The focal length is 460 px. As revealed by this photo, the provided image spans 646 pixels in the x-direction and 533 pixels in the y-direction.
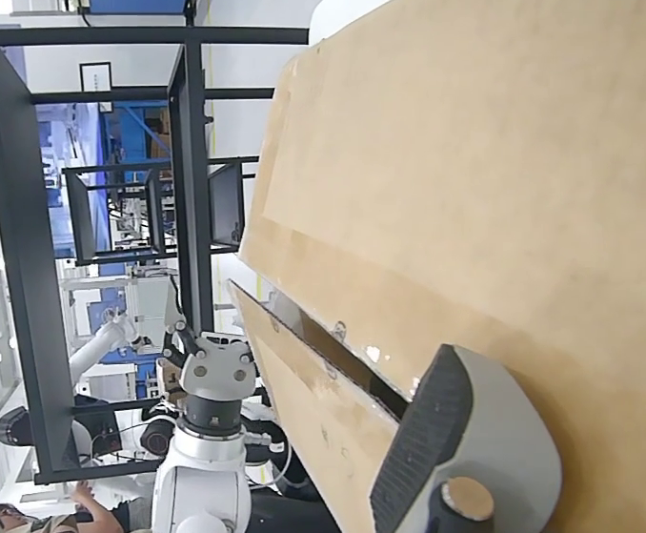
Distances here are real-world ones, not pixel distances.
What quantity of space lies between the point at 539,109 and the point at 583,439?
6.9cm

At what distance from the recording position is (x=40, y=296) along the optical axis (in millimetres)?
805

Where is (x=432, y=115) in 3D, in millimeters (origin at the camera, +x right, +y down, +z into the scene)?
(30, -41, 147)

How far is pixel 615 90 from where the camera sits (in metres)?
0.103

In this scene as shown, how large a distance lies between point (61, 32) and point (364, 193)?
0.754 metres

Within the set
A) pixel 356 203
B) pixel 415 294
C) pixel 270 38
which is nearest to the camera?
pixel 415 294

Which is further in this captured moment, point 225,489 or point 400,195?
point 225,489

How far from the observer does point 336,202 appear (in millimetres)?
195

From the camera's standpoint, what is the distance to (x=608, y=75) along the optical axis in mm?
105

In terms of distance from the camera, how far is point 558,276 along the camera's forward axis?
4.06 inches

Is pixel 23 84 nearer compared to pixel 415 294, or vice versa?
pixel 415 294

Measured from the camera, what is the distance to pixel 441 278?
0.133 metres

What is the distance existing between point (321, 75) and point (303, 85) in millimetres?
26

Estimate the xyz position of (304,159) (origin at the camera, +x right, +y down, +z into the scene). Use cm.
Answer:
(-1.0, -5.0, 24.0)

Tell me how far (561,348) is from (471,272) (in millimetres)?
30

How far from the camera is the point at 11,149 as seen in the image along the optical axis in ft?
2.385

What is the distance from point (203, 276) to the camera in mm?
803

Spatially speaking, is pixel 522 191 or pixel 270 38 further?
pixel 270 38

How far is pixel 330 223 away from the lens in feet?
0.647

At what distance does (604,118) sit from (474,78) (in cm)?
3.8

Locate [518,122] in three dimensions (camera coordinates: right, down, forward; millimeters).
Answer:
(44, -31, 119)

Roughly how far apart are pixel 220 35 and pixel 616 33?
2.631ft

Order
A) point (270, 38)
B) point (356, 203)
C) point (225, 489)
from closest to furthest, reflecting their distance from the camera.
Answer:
point (356, 203), point (225, 489), point (270, 38)
